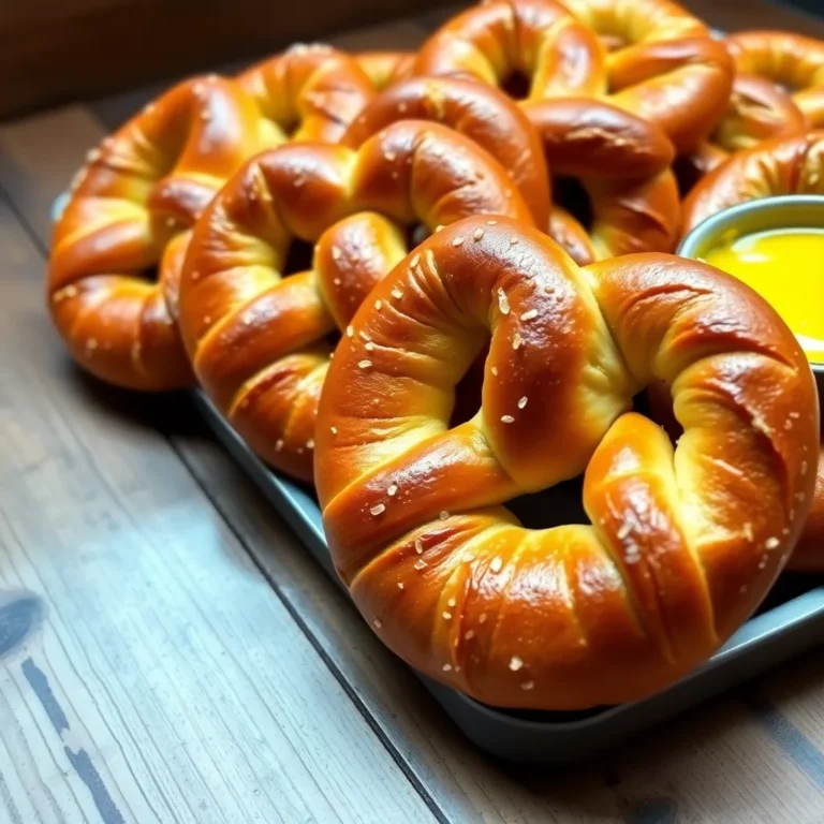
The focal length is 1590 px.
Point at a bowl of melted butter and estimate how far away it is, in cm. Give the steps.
Location: (773, 260)
Edges: (732, 206), (822, 393)
Size in the image = √((822 − 732)² + (393 − 206)²) = 208 px
Real size ≈ 6.1 cm
Distance = focal length × real size ÷ size in the image = 1590 × 6.1 ÷ 208 = 46.6 cm
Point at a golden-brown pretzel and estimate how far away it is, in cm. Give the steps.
Location: (547, 437)
Edges: (320, 480), (813, 450)
Size in the image = √((813 − 320)² + (480 − 450)²) = 494 px
Real size ≈ 12.4 cm
Distance = focal length × real size ÷ size in the image = 1590 × 12.4 ÷ 494 = 39.9 cm
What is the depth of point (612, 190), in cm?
49.5
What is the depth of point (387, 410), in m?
0.421
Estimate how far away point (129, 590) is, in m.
0.471
